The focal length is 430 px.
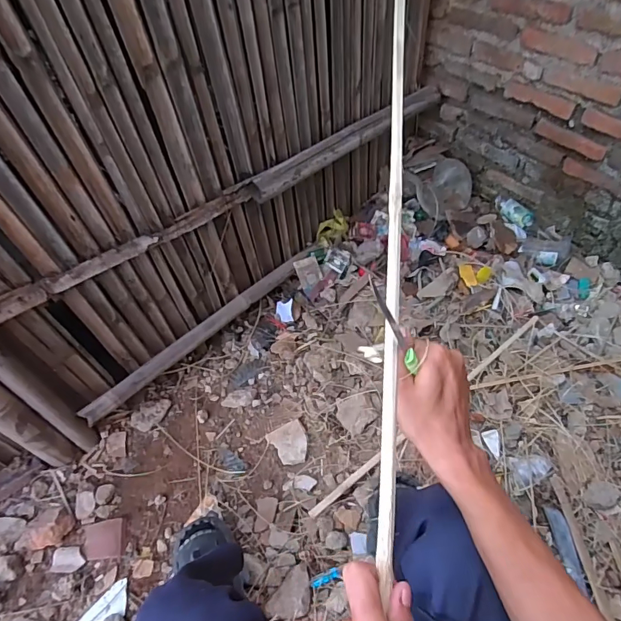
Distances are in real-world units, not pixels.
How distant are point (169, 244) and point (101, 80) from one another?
13.36 inches

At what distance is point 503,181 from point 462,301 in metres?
0.538

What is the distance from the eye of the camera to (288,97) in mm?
1151

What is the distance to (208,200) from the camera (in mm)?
1109

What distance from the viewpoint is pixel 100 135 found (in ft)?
2.911

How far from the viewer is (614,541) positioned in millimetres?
839

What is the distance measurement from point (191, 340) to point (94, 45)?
66.5 centimetres

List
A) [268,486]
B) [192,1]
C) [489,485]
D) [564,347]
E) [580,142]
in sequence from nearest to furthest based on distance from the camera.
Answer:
1. [489,485]
2. [192,1]
3. [268,486]
4. [564,347]
5. [580,142]

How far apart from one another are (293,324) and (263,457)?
436 mm

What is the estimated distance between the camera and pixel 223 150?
1.092m

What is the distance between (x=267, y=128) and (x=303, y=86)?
0.475ft

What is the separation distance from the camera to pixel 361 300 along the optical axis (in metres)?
1.358

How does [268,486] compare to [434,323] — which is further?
[434,323]

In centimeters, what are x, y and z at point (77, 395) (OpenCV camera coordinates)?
(-55.4, 21.4, 106.6)

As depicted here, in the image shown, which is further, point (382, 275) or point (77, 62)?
point (382, 275)

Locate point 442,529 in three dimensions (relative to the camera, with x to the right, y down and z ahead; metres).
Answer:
(0.142, 0.234, 0.420)

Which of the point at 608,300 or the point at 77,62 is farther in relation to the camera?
the point at 608,300

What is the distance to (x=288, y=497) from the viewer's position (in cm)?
98.6

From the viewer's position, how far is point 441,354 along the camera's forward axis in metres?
0.387

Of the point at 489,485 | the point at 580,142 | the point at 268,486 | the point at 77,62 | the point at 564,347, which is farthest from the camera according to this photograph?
the point at 580,142

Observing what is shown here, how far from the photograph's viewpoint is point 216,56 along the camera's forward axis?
3.224ft

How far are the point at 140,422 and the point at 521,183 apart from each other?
1.428 m

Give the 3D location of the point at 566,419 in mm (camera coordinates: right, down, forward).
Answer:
(672, 286, 1039)
